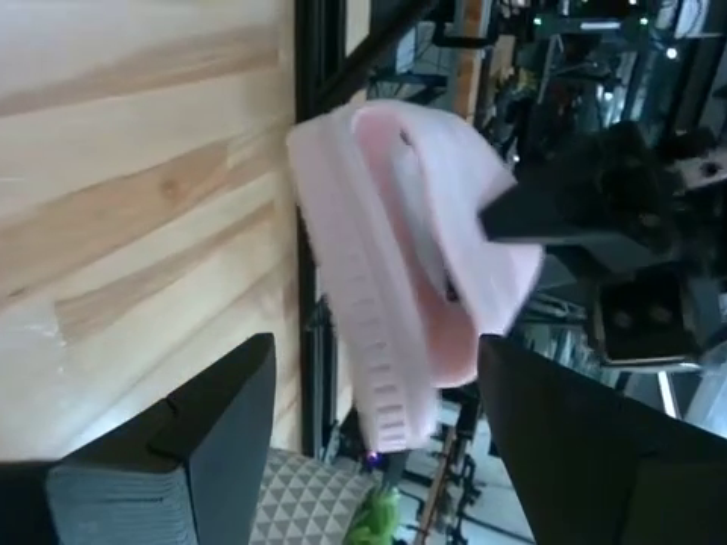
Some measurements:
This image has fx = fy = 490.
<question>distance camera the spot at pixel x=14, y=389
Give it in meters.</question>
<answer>0.248 meters</answer>
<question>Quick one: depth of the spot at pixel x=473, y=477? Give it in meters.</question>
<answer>4.131 meters</answer>
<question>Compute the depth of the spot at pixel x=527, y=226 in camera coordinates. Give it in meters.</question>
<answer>0.187 meters</answer>
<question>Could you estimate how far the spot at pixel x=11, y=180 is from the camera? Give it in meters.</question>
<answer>0.225 meters</answer>
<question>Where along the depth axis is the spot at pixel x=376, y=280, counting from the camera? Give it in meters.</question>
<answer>0.137 meters</answer>
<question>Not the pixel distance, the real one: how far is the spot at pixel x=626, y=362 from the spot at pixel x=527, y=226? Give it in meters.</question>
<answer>0.104 meters</answer>
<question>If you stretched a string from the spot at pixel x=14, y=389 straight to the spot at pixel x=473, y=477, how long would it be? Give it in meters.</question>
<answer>4.352 meters</answer>
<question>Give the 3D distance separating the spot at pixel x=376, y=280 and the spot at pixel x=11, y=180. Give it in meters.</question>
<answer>0.196 meters</answer>
